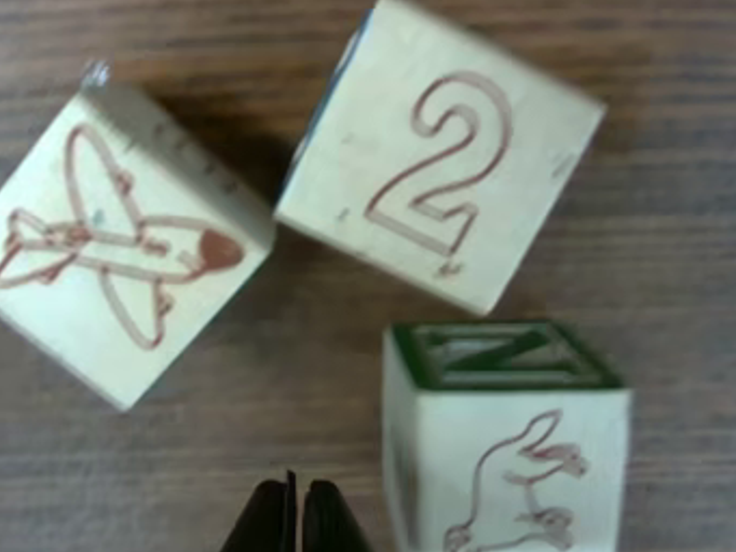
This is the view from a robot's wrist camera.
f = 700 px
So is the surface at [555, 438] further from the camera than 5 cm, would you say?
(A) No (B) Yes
B
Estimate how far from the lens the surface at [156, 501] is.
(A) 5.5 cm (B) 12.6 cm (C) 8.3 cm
B
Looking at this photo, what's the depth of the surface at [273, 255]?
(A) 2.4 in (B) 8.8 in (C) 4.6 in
C
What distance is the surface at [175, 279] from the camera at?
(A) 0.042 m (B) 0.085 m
B
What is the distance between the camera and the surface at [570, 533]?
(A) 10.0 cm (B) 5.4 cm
A
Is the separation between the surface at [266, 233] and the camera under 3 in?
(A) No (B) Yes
A
